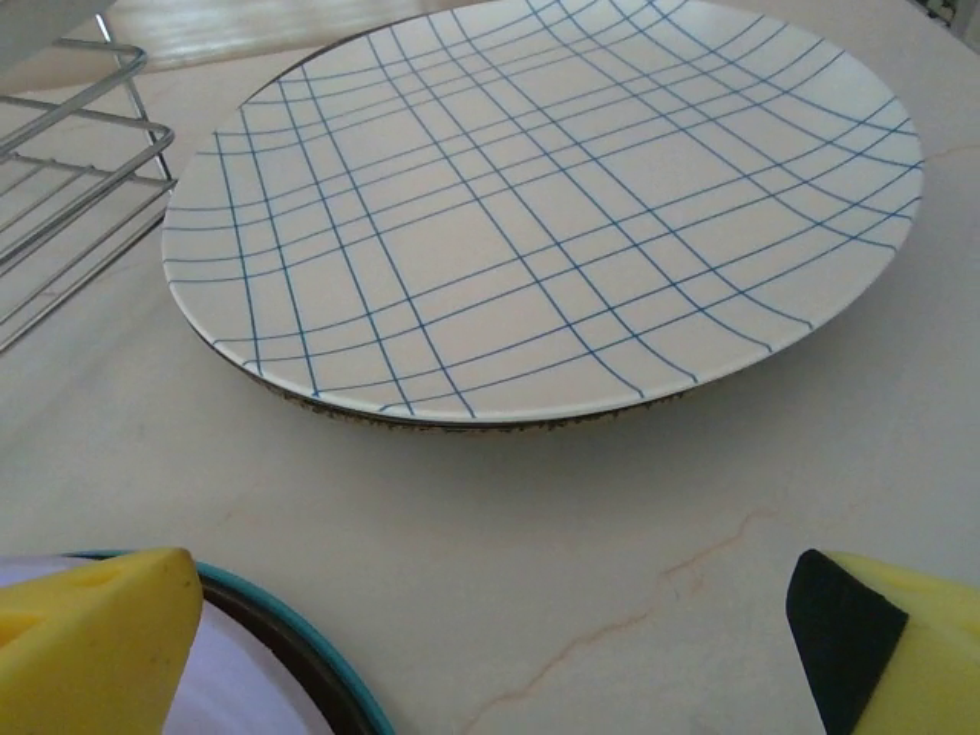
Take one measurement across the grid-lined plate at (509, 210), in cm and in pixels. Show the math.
Real span ≈ 23.6 cm
Edges: (169, 212), (914, 212)
Span in pixels = 914 - 169 = 745 px
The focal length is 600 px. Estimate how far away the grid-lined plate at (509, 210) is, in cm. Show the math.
Depth = focal length * real span / span in pixels = 600 * 23.6 / 745 = 19.0 cm
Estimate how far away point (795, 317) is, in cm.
14.5
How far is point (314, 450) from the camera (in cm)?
19.0
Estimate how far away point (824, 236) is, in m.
0.165
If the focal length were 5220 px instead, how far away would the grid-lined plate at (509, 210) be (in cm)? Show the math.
Depth = focal length * real span / span in pixels = 5220 * 23.6 / 745 = 165.4 cm
